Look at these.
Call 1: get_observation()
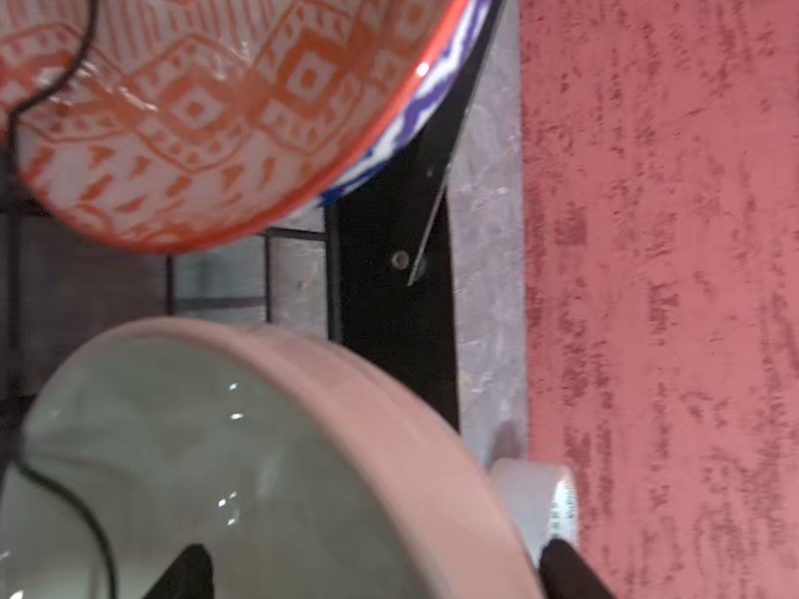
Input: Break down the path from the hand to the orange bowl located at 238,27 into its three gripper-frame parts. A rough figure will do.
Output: Move 0.03 m to the left, 0.08 m up and 0.09 m forward.
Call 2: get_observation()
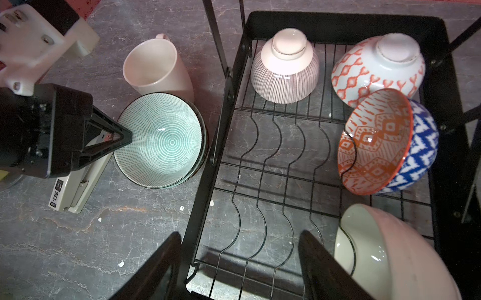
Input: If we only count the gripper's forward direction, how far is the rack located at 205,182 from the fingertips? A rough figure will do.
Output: 0.12 m or so.
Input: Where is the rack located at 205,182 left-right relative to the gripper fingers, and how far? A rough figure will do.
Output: My estimate is 0.04 m to the left.
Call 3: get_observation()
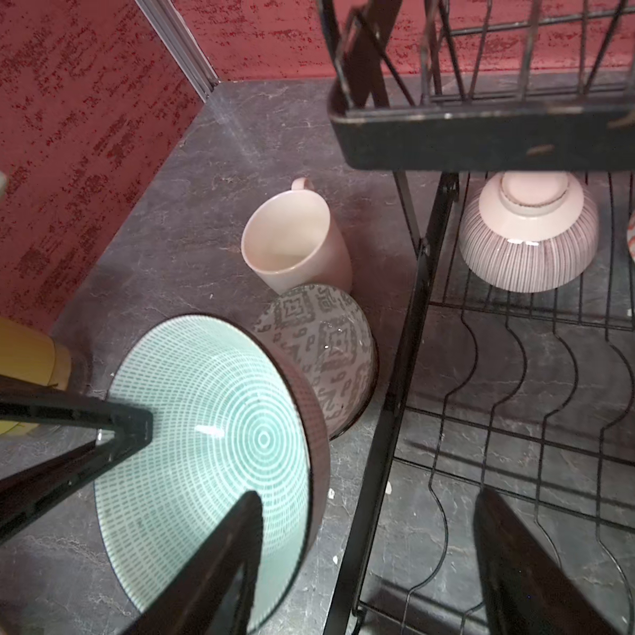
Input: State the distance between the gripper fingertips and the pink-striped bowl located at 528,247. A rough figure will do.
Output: roughly 0.24 m
